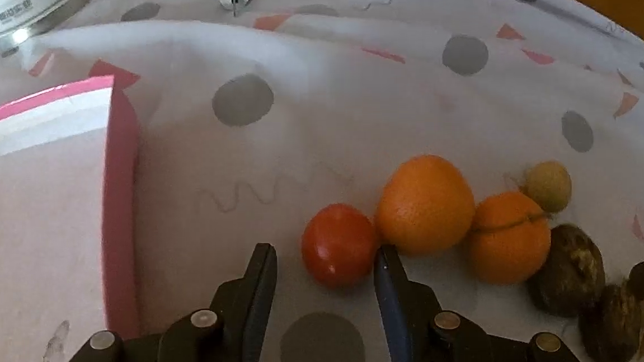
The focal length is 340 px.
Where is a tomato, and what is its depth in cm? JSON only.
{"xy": [339, 246], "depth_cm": 10.8}
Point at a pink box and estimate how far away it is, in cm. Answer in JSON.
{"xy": [122, 165], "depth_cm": 11.9}
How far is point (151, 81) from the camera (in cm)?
16.5
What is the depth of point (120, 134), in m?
0.121
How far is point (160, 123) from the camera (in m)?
0.151
